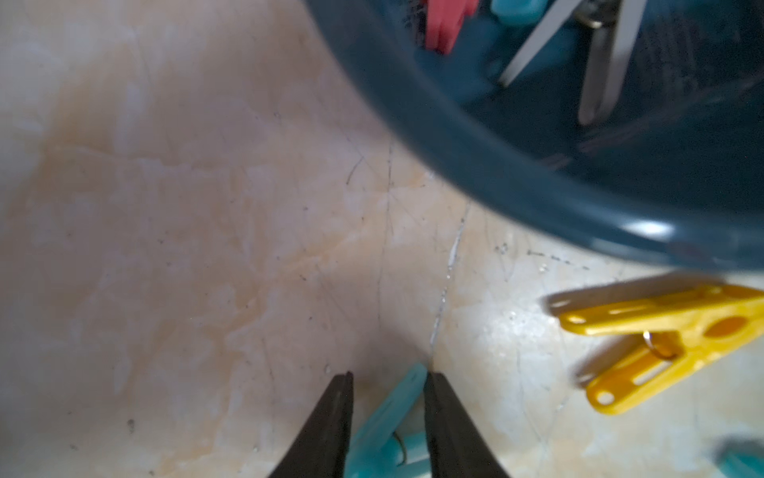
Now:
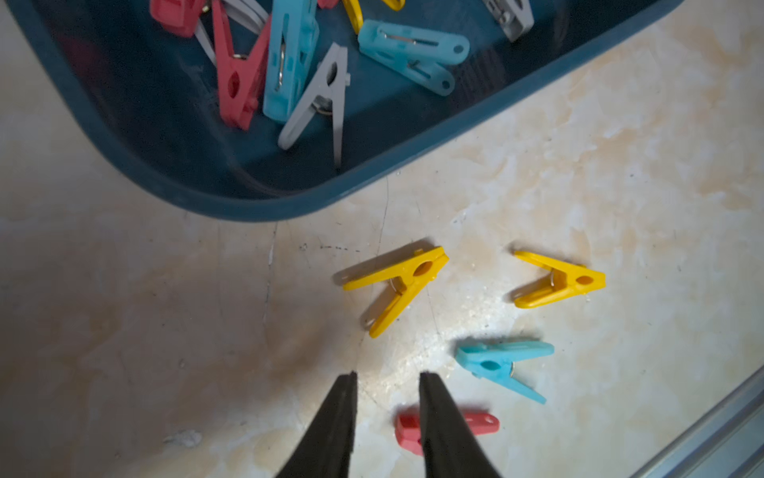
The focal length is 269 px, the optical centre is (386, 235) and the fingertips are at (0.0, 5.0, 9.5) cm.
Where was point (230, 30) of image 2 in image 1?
out of view
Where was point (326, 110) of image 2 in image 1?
[599, 14]
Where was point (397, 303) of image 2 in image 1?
[660, 374]
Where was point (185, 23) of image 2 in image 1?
out of view
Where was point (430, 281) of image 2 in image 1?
[730, 349]
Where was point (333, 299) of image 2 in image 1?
[533, 332]
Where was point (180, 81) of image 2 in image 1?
out of view
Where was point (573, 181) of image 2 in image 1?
out of view
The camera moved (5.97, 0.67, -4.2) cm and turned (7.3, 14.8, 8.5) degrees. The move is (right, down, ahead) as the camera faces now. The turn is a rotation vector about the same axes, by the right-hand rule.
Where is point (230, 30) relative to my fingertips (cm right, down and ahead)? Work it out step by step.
Same point in image 1: out of view, so can't triangulate
Depth by eye ≈ 13.2 cm
Right of the camera ≈ -7.7 cm
Down from the camera ≈ -9.5 cm
Offset = (right, down, depth) - fingertips = (-7.7, -9.5, 13.2) - (0.0, 5.0, 9.5) = (-7.7, -14.5, 3.7) cm
Between the fingers? no
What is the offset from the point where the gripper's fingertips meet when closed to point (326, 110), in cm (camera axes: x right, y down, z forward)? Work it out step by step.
Same point in image 1: (599, 14)
Lens distortion: small
Corrected for the turn = (599, 14) rotated by (-7.3, -14.8, -8.5) degrees = (467, 71)
Shift in x = 467 - 326 = 141 px
Pixels from centre = 467 - 386 = 81 px
Depth = (focal length × move right - pixels from centre × move ahead) / shift = (269 × 5.97 - 81 × (-4.2)) / 141 = (1605.93 - (-340.2)) / 141 = 1946.13 / 141 = 13.8 cm
Right of the camera ≈ -3.1 cm
Down from the camera ≈ -6.0 cm
Offset = (right, down, depth) - fingertips = (-3.1, -6.0, 13.8) - (0.0, 5.0, 9.5) = (-3.1, -11.0, 4.3) cm
Between the fingers? no
